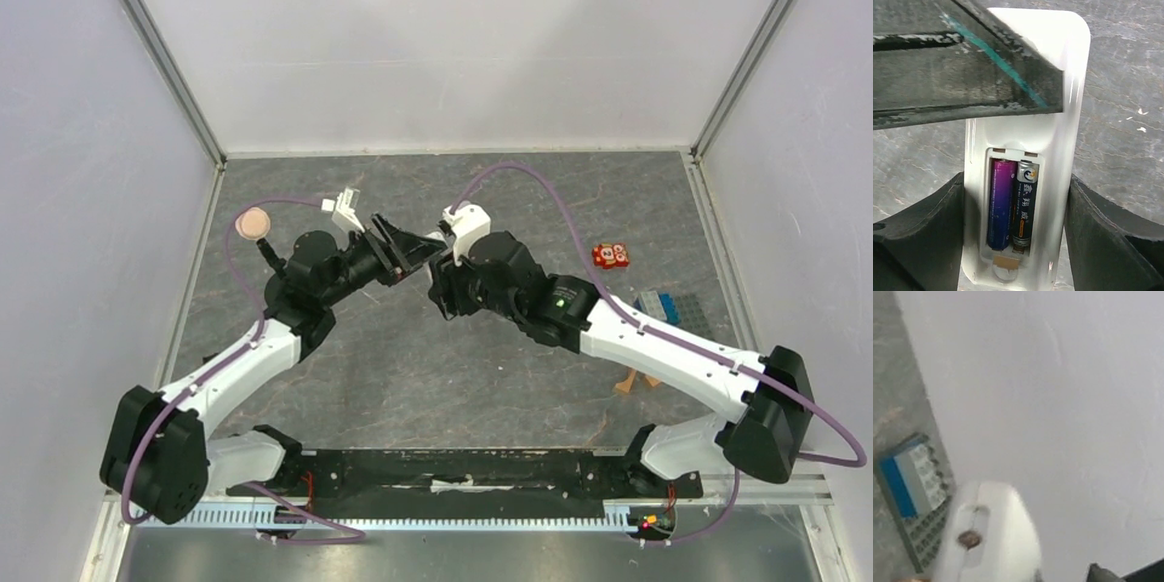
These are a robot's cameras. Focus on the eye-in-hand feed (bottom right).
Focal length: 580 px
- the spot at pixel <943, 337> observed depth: 81.4 centimeters
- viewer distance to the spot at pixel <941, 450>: 76.9 centimeters
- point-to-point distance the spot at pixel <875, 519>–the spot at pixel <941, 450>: 22.1 centimeters
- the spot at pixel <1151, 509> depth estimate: 76.8 centimeters
